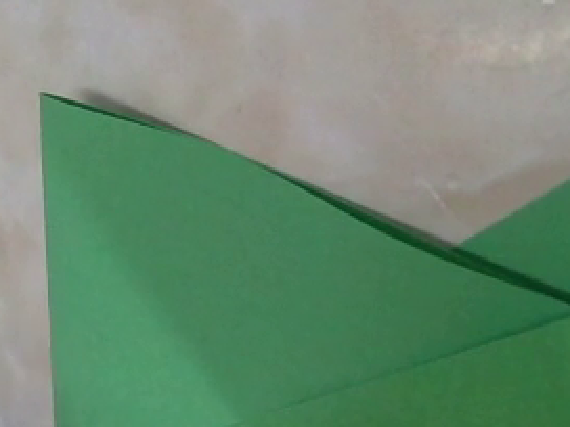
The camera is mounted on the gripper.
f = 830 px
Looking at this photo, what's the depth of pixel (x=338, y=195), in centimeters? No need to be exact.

8 centimeters from the camera.

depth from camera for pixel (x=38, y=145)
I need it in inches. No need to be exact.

Depth: 5 inches.

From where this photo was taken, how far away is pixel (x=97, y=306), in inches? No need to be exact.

It's 5 inches away.

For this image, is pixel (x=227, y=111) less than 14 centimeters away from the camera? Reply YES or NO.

YES.

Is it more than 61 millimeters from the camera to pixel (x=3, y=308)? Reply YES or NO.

YES.

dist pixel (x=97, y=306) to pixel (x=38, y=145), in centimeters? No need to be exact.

I get 3 centimeters.

